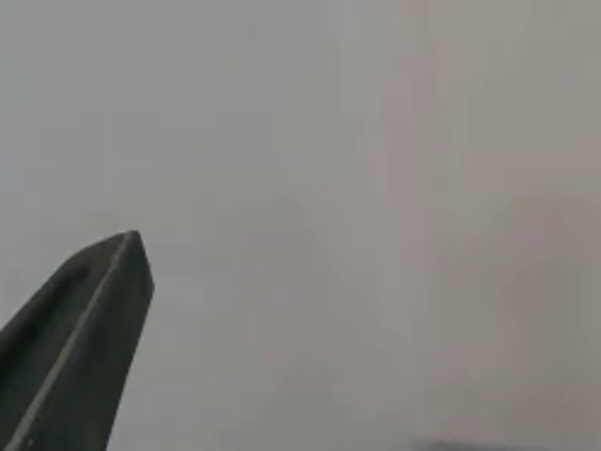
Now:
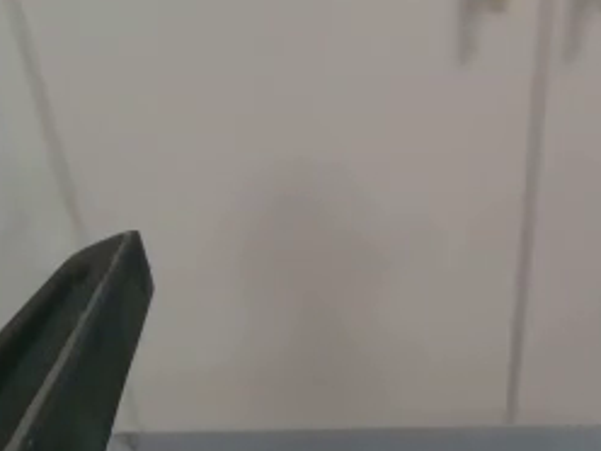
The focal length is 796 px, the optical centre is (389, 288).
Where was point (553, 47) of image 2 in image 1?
out of view
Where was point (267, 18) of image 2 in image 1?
out of view
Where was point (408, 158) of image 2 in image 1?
out of view
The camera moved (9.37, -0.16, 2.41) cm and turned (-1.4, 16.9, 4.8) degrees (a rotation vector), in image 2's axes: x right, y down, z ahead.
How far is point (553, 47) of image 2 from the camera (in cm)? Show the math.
Match in image 1: out of view, so can't triangulate
Depth by eye ≈ 60.8 cm
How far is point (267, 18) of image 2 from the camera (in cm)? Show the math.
Match in image 1: out of view, so can't triangulate
Depth by eye ≈ 59.2 cm
